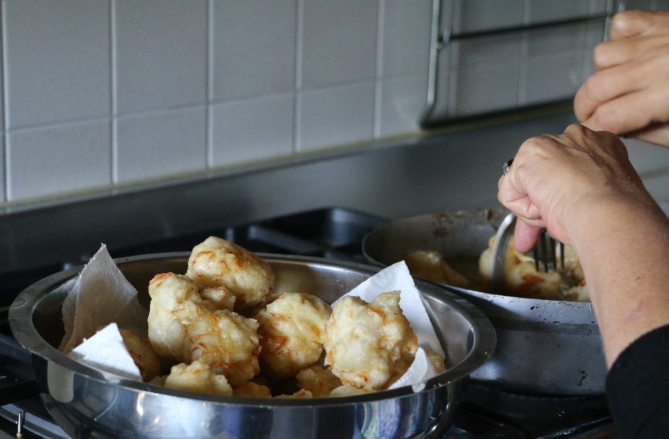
Seen from the camera, the metal bowl rim at pixel [72, 365] lies at a depth of 36.0 inches.
At its longest, the metal bowl rim at pixel [72, 365] measures roughly 12.6 inches.
Going straight from the frying pan at pixel [517, 320] to the fork at pixel [538, 247] covers 10.6 inches.
